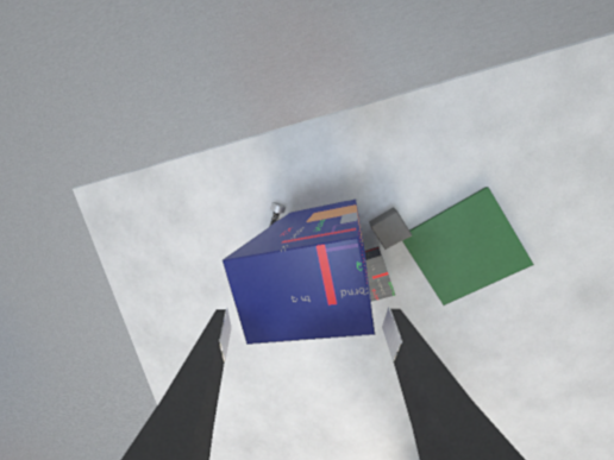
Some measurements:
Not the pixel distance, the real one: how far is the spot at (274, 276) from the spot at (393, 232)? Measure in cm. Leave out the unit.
15.5

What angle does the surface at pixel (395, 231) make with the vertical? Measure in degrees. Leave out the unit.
90

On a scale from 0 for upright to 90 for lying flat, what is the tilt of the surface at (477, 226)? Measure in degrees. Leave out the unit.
90

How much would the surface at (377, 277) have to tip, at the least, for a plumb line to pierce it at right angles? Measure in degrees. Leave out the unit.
31

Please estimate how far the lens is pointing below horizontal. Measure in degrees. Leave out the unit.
75

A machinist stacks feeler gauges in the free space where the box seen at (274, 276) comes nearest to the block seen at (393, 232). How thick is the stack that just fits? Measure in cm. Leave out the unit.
0.8

